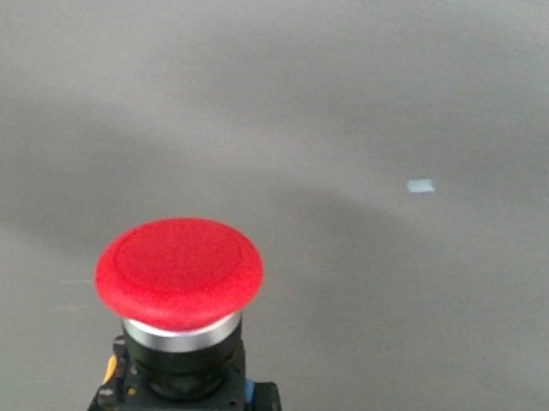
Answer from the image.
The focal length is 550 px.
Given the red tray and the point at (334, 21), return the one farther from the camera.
not found

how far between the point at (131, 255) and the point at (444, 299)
18.2 centimeters

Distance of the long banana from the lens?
no long banana visible

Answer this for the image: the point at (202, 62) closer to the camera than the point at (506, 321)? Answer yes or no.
yes

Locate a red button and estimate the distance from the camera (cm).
(179, 268), 12.7 centimeters

